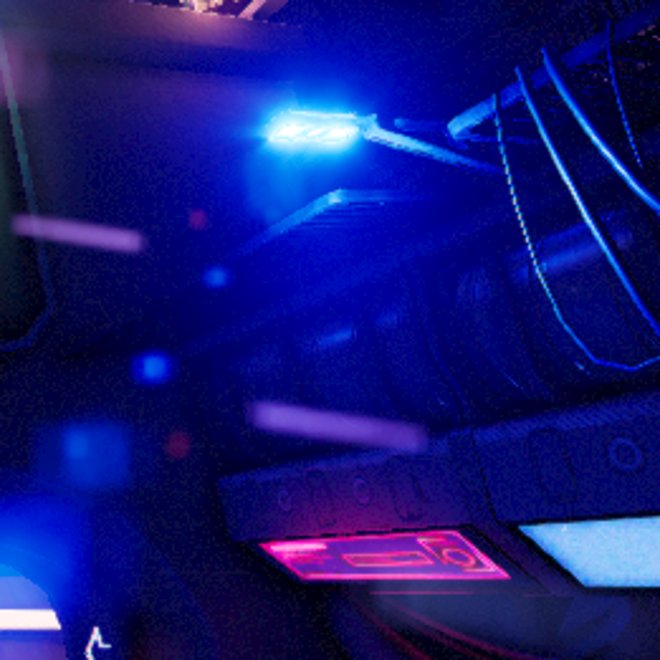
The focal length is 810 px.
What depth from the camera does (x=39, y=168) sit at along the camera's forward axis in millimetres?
12041

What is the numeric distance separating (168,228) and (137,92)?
8.32 feet

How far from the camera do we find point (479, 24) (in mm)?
27476

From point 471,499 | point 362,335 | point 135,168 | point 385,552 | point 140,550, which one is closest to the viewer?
point 471,499

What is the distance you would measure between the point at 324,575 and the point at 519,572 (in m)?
3.42

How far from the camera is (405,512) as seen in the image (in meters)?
9.86

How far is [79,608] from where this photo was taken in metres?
15.2

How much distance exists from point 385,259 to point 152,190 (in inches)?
219

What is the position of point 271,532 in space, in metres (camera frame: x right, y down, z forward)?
(-0.93, 2.92, 11.74)

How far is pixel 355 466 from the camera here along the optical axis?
34.1 feet

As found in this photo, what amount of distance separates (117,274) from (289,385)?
11.7ft

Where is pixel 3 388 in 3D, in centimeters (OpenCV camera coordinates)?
(-464, 83, 1080)

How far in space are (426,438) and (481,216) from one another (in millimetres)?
2659

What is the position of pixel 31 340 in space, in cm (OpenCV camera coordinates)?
(-408, 15, 1043)

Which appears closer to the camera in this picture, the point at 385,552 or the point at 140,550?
the point at 385,552

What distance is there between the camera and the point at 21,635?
18.6 m

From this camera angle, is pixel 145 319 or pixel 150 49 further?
pixel 150 49

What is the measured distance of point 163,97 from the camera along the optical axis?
46.1ft

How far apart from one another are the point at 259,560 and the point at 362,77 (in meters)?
19.6

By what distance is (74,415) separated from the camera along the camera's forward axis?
1143cm

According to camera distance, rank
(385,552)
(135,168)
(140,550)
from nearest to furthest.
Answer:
(385,552)
(140,550)
(135,168)

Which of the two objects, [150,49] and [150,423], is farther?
[150,49]

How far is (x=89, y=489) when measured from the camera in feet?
37.1
